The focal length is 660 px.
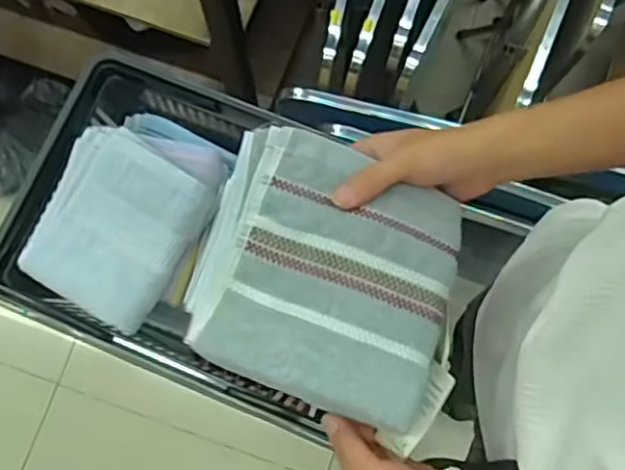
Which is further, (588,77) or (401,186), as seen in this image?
(588,77)

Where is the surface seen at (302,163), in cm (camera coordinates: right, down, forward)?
(-0.7, -5.2, 47.7)

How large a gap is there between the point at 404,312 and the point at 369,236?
59 mm

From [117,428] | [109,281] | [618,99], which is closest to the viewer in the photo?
[618,99]

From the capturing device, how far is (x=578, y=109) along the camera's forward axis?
462mm

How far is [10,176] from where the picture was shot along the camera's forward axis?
1.542 meters

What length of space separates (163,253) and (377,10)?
0.455 m

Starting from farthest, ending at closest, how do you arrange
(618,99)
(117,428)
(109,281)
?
(117,428) → (109,281) → (618,99)

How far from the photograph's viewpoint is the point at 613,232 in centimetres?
41.4

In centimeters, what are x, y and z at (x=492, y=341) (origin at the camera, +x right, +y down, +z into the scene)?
(16.2, 9.5, 59.4)

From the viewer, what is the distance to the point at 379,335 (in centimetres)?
45.6

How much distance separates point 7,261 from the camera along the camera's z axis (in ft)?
2.537

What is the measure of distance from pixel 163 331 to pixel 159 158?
1.009 ft

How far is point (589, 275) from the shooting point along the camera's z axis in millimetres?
413

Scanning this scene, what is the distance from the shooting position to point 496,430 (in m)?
0.567

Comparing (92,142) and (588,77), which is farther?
(588,77)

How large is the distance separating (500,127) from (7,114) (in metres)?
1.400

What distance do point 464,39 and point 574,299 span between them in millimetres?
1373

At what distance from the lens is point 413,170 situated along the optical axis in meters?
0.480

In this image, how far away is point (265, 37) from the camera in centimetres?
130.8

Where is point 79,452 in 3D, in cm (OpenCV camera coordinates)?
(-52.1, 48.4, 148.0)

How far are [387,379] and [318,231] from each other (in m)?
0.112
